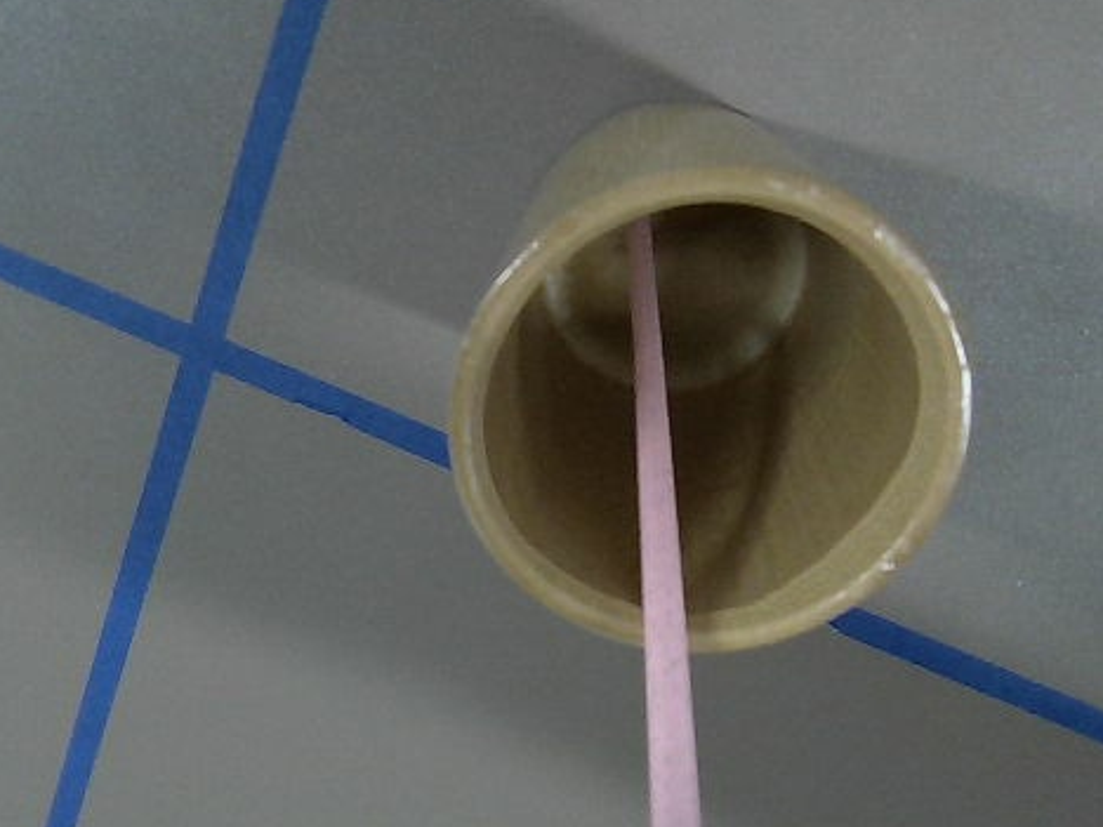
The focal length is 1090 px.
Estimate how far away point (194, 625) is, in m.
0.348
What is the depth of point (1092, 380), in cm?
29.0
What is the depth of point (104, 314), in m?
0.310
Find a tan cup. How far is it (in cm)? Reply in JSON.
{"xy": [816, 356], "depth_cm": 24.8}
